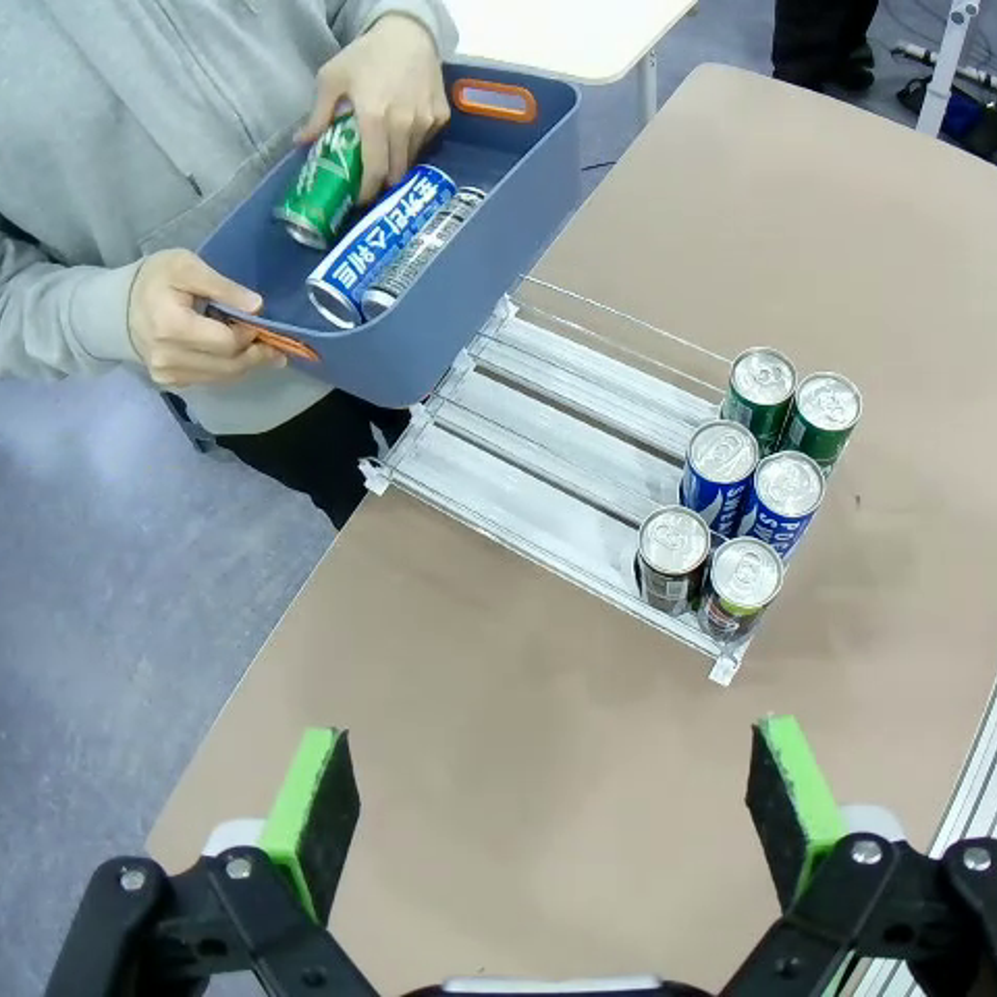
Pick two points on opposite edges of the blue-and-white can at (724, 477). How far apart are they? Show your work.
Real size ≈ 4.7 cm
Edges: (685, 468), (750, 484)
Apparent size = √((750 - 685)² + (484 - 468)²) = 67 px
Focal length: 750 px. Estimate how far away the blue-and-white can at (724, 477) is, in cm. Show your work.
Distance = focal length × real size / apparent size = 750 × 4.7 / 67 = 52.6 cm
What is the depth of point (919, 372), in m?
0.695
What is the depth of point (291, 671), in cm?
63.7
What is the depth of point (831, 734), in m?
0.571
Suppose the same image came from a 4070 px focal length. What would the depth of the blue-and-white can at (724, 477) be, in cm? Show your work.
Distance = focal length × real size / apparent size = 4070 × 4.7 / 67 = 285.5 cm
